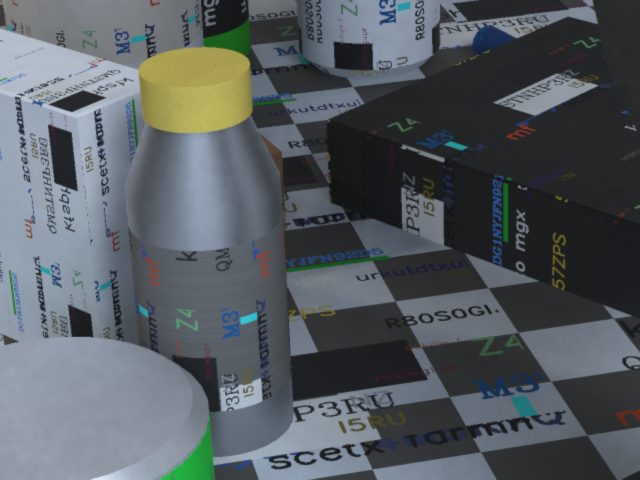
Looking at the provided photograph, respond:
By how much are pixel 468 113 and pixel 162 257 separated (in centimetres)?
19.4

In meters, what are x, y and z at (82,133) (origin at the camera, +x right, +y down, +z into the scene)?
(-0.068, -0.031, 0.545)

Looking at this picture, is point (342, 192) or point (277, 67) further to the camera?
point (277, 67)

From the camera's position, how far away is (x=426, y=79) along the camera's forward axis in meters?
0.71

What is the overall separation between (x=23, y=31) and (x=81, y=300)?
0.587 ft

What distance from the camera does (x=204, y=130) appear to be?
1.649 feet

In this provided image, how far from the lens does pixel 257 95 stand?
0.79 metres

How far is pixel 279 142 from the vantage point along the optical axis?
0.74m

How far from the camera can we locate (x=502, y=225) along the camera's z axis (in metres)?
0.63

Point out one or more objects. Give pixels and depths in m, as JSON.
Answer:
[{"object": "bottle", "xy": [211, 243], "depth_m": 0.510}]

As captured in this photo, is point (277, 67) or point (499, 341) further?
point (277, 67)

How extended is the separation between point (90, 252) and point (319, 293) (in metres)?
0.10

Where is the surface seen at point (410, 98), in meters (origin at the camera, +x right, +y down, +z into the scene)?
(0.033, -0.051, 0.691)

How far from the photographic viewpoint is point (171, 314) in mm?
522

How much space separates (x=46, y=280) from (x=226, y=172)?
0.10 metres

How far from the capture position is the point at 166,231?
0.51 meters

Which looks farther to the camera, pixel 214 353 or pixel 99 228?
pixel 99 228

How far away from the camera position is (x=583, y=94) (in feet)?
2.26
